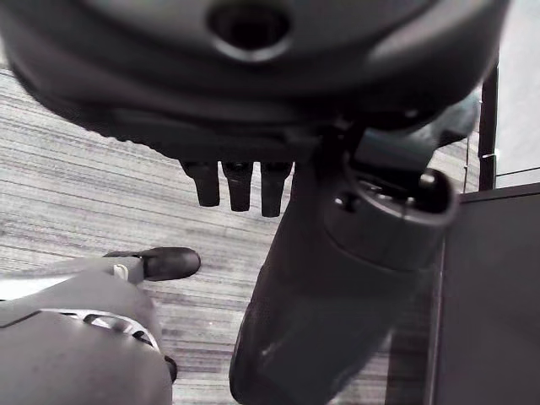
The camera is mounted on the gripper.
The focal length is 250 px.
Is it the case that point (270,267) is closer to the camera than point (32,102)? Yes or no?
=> yes
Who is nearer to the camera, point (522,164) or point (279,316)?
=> point (279,316)
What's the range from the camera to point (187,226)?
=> 59.5 centimetres
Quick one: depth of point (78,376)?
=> 9.6 centimetres
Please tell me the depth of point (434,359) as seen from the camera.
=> 47.9 centimetres
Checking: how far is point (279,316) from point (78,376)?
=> 8.2 centimetres
